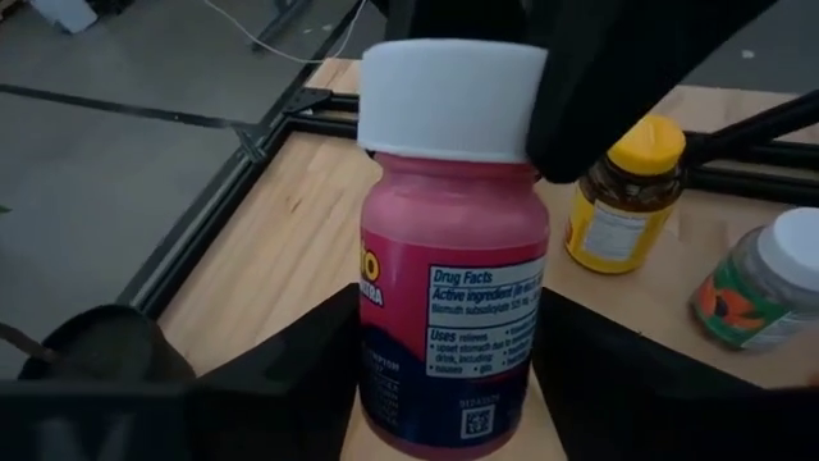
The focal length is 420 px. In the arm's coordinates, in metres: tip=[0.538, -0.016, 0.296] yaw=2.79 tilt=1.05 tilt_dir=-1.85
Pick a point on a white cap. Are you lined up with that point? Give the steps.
White cap: pixel (448, 90)
Going straight down, the gripper lands at: (450, 306)
Gap right in the picture ≈ 0.004 m
Gap up in the picture ≈ 0.004 m
Picture right, in the arm's axes = (cos(yaw), sin(yaw)) = (cos(2.79), sin(2.79)) = (-0.939, 0.344)
Picture up, in the arm's axes = (-sin(yaw), cos(yaw)) = (-0.344, -0.939)
Move = gap right · picture right + gap up · picture up = 0.004 · (-0.939, 0.344) + 0.004 · (-0.344, -0.939) = (-0.005, -0.002) m
Goal = tip + move = (0.538, -0.016) + (-0.005, -0.002) = (0.533, -0.018) m
Length of the move = √((-0.005)² + (-0.002)²) = 0.005 m
Lined up (within 0.02 m)? 0.005 < 0.02, so yes
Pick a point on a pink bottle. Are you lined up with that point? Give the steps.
Pink bottle: pixel (453, 215)
Going straight down, the gripper lands at: (450, 306)
Gap right in the picture ≈ 0.003 m
Gap up in the picture ≈ -0.008 m, after correcting for the viewing angle (in raw pixels, the point is above the landing spot)
Picture right, in the arm's axes = (cos(yaw), sin(yaw)) = (cos(2.79), sin(2.79)) = (-0.939, 0.344)
Picture up, in the arm's axes = (-sin(yaw), cos(yaw)) = (-0.344, -0.939)
Move = gap right · picture right + gap up · picture up = 0.003 · (-0.939, 0.344) + (-0.008) · (-0.344, -0.939) = (0.000, 0.009) m
Goal = tip + move = (0.538, -0.016) + (0.000, 0.009) = (0.538, -0.007) m
Length of the move = √(0.000² + 0.009²) = 0.009 m
Lined up (within 0.02 m)? 0.009 < 0.02, so yes
